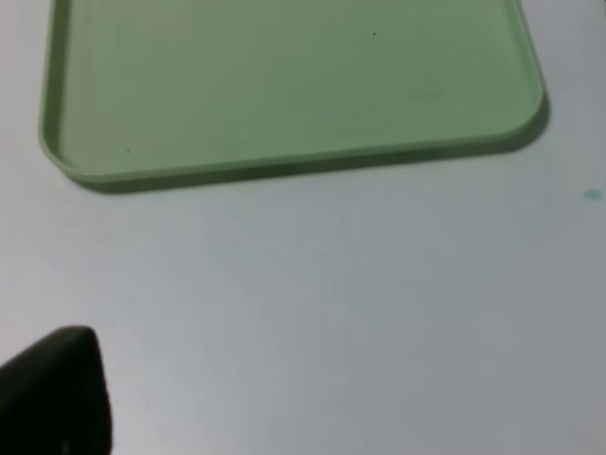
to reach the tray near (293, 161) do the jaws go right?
nope
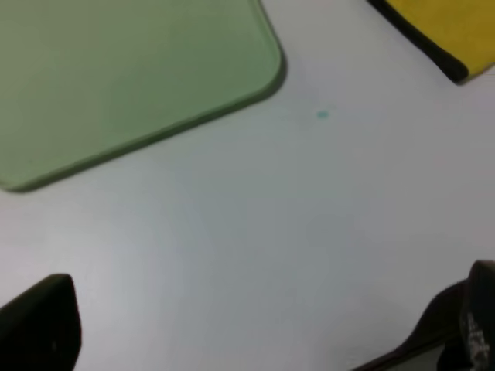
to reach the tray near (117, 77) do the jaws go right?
nope
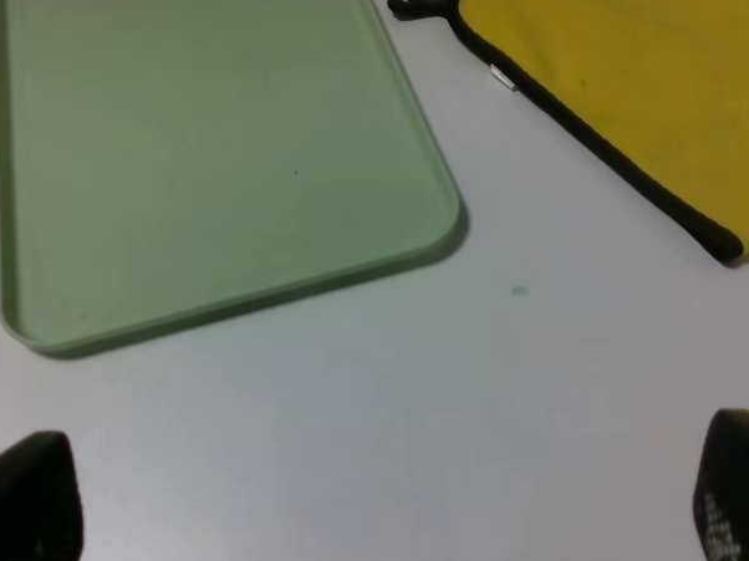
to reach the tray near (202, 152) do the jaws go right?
nope
